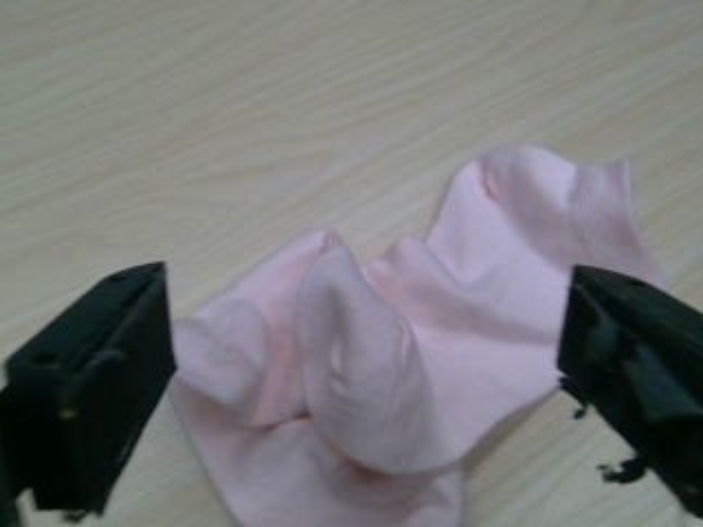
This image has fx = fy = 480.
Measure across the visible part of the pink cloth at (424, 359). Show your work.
True size ≈ 19.4 cm
Edges: (204, 456), (652, 259)
Size in pixels = √((652 − 204)² + (456 − 259)²) = 489 px
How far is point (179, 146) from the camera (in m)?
0.24
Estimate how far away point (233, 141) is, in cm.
24.0
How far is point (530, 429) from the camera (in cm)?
16.3
